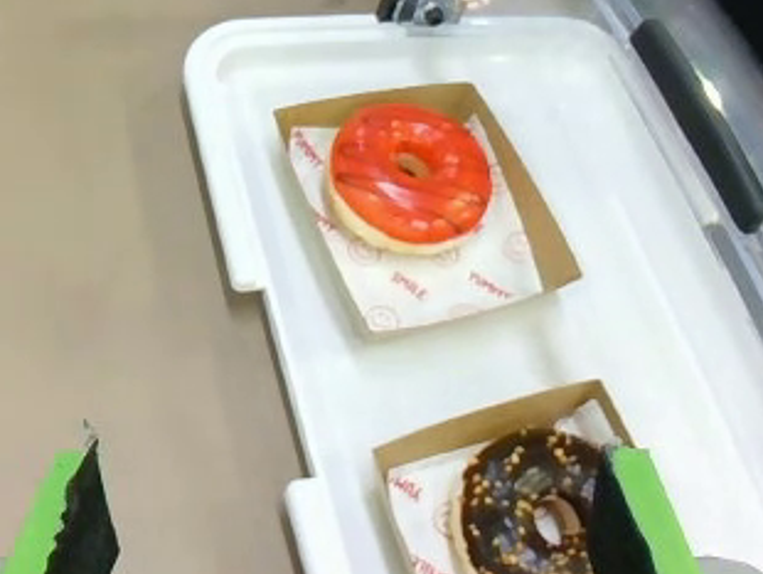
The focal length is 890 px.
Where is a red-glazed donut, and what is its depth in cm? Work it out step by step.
Position in the image: (409, 178)
Edge pixels: (329, 156), (487, 203)
Size in pixels = √((487 - 329)² + (203 - 156)²) = 165 px
True size ≈ 8.8 cm
Distance = focal length × true size / size in pixels = 890 × 8.8 / 165 = 47.5 cm
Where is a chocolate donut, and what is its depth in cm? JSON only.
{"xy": [535, 471], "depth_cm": 39.2}
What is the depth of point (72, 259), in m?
0.443
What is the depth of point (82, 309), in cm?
42.9
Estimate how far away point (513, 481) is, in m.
0.387
